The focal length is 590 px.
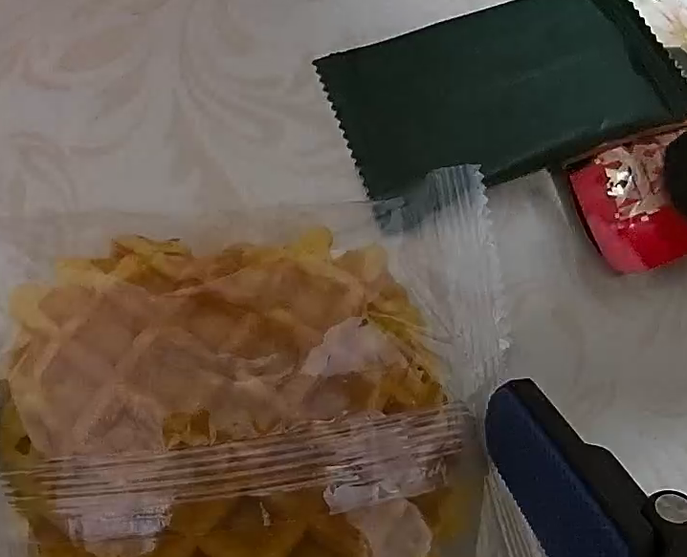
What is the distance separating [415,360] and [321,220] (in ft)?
0.15

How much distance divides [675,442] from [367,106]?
11.9 centimetres

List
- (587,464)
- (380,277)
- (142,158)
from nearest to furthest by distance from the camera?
1. (587,464)
2. (380,277)
3. (142,158)

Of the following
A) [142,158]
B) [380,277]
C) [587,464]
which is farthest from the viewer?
[142,158]

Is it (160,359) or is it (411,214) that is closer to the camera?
(160,359)

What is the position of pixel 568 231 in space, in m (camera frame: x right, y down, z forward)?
(0.059, -0.011, 0.146)

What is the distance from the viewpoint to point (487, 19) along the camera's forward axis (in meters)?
0.15

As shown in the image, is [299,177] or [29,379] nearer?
[29,379]

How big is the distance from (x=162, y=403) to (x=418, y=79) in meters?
0.10

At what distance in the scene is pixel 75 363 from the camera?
9.2 centimetres

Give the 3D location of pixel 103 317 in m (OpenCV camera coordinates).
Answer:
(-0.041, 0.007, 0.095)

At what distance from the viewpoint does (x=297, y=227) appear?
0.13 metres

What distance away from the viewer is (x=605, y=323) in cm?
13.9

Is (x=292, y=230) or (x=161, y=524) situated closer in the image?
(x=161, y=524)

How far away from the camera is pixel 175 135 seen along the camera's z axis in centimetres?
13.4

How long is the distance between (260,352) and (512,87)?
0.304 ft

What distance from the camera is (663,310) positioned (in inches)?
5.68

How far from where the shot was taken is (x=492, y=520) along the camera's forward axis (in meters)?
0.12

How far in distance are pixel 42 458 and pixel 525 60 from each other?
14.2cm

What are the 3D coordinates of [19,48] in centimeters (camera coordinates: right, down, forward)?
(-8.7, -6.2, 13.3)

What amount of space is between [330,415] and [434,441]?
0.064 feet

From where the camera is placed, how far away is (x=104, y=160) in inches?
5.05

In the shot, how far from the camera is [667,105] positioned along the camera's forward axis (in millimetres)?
137
